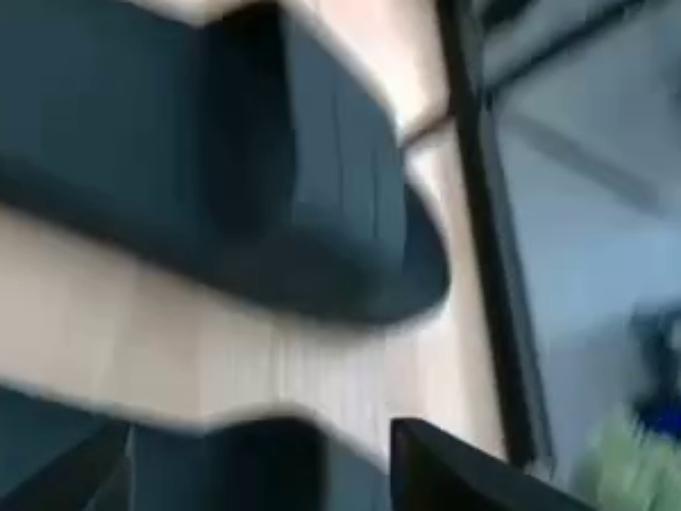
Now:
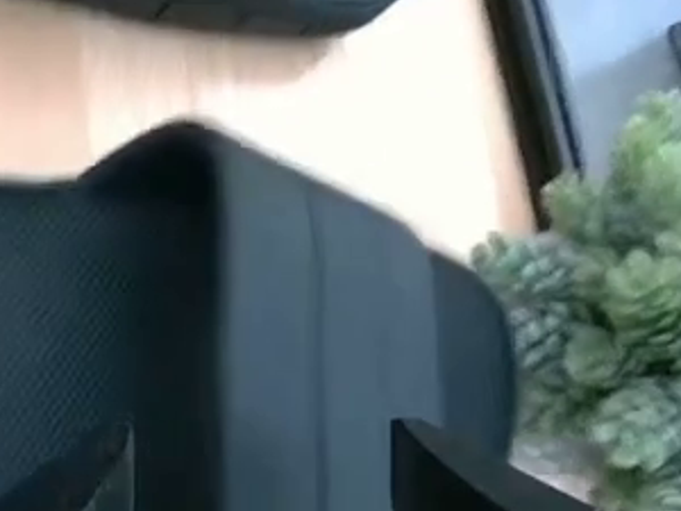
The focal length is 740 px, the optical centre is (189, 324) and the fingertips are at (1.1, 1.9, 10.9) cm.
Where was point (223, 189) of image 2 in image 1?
[314, 463]
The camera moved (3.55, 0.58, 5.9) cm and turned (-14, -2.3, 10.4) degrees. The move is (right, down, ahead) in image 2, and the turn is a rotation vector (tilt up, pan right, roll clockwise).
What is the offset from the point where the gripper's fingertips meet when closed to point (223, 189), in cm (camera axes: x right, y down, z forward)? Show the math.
In image 1: (314, 463)
Lens distortion: small
Corrected for the turn = (314, 463) rotated by (14, 2.3, -10.4) degrees = (350, 254)
Shift in x = 350 − 223 = 127 px
Pixels from centre = 350 − 189 = 161 px
Depth = (focal length × move right − pixels from centre × move ahead) / shift = (740 × 3.55 − 161 × 5.9) / 127 = (2627 − 949.9) / 127 = 1677.1 / 127 = 13.2 cm
Right of the camera = (x − centre x) × depth / focal length = (223 − 189) × 13.2 / 740 = 0.6 cm
Down from the camera = (y − centre y) × depth / focal length = (189 − 324) × 13.2 / 740 = -2.4 cm
Offset = (right, down, depth) − fingertips = (0.6, -2.4, 13.2) − (1.1, 1.9, 10.9) = (-0.5, -4.3, 2.3) cm
Between the fingers? no
